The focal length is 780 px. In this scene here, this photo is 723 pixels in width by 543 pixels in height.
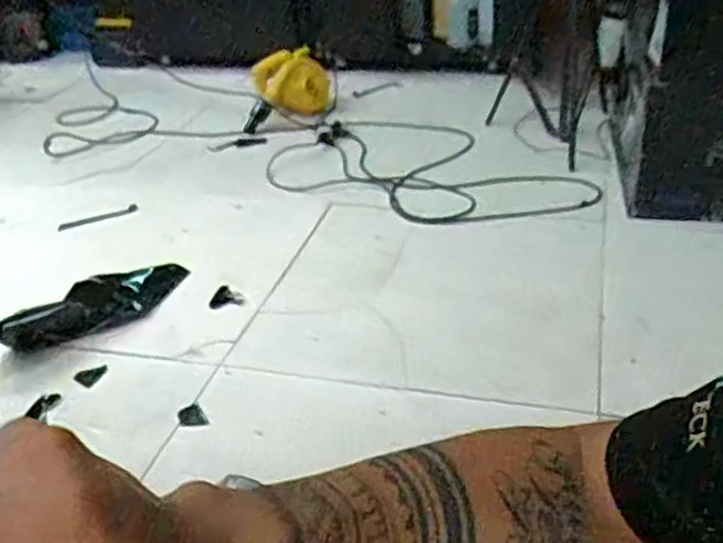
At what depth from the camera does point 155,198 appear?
5.989ft

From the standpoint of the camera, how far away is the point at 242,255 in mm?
1665

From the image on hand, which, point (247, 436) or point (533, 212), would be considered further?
point (533, 212)

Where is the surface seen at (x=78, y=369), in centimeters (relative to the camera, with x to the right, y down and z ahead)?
(-46.5, 16.1, 128.0)

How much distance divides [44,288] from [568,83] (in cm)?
144.1

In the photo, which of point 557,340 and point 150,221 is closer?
point 557,340

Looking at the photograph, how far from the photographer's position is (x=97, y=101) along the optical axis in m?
2.479

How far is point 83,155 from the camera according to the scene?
2.074m

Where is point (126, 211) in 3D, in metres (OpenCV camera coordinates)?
(-0.542, -0.140, 1.798)

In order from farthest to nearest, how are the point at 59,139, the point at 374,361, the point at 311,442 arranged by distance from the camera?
the point at 59,139 → the point at 374,361 → the point at 311,442

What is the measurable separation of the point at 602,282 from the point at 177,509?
1.252 m

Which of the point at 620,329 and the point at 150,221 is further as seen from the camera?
the point at 150,221

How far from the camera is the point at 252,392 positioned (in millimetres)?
1203

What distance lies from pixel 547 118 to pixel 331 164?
631mm

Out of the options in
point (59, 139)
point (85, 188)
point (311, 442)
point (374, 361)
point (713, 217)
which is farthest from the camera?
point (59, 139)

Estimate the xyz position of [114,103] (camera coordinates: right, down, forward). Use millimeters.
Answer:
(-773, -526, 2434)

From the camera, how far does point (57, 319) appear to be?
1342 mm

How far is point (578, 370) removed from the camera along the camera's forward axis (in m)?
1.245

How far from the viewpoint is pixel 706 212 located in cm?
160.7

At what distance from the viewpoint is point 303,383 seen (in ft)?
3.988

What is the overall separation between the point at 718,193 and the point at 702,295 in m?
0.279

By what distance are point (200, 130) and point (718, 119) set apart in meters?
1.417

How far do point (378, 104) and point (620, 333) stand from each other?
1241 millimetres
